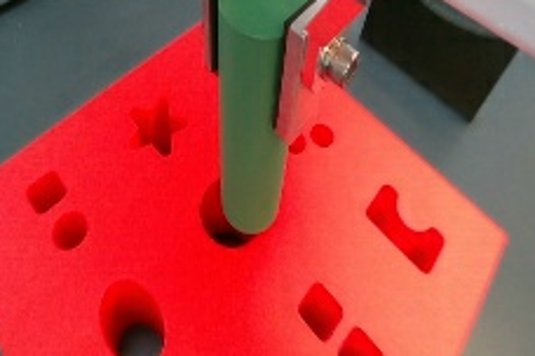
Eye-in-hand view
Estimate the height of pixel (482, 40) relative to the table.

2.1 inches

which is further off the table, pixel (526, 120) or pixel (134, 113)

pixel (134, 113)

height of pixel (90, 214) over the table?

1.9 inches

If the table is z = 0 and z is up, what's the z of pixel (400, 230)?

1.7 inches

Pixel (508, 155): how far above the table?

0.0 inches

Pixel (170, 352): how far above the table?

1.9 inches

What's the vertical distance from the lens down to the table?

8.9 inches

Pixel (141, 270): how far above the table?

1.9 inches

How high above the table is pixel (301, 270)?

1.9 inches

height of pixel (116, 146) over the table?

1.9 inches

